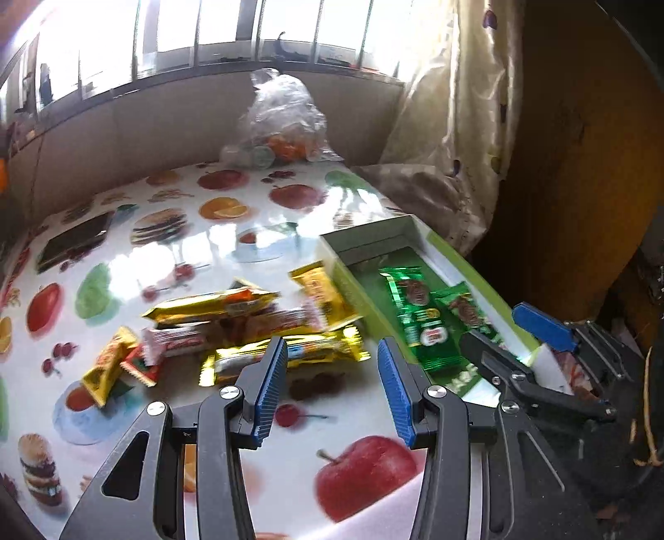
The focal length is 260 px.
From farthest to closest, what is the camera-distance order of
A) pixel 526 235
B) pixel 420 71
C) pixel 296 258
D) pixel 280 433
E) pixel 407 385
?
1. pixel 526 235
2. pixel 420 71
3. pixel 296 258
4. pixel 280 433
5. pixel 407 385

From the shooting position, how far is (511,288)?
2.679ft

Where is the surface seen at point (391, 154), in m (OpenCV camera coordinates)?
(0.181, -0.366, 0.671)

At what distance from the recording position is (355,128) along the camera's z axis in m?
0.623

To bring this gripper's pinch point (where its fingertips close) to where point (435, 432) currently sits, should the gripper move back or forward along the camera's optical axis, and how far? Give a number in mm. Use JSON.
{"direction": "back", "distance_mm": 69}

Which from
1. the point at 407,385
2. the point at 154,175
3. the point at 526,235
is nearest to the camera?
the point at 407,385

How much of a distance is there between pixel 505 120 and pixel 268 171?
606mm

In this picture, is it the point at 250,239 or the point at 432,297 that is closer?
the point at 432,297

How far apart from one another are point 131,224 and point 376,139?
2.194 ft

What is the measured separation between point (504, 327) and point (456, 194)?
0.480m

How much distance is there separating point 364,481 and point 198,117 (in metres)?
0.643

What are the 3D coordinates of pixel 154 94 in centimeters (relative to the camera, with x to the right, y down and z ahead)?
(-36.3, -38.0, 32.4)

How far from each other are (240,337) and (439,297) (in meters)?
0.208

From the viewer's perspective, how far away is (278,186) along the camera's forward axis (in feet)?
1.346

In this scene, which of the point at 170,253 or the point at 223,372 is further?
the point at 170,253

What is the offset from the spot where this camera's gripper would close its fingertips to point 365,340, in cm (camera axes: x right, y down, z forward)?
(3.3, 2.2, 10.1)

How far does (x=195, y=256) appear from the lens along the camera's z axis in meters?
0.273

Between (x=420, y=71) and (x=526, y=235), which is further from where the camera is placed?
(x=526, y=235)

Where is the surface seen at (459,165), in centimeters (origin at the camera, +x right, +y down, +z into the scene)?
(32.1, -28.4, 53.3)

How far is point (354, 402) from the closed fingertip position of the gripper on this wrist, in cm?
9.1

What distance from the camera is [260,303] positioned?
20.4 centimetres

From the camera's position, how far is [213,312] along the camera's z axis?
19.7cm

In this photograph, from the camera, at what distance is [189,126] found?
1.359ft

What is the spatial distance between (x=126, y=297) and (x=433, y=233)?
378mm

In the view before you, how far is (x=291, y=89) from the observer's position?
1.174 feet

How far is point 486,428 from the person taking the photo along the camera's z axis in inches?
2.29

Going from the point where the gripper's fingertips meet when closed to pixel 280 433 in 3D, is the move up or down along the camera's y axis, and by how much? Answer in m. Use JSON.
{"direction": "down", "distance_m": 0.081}
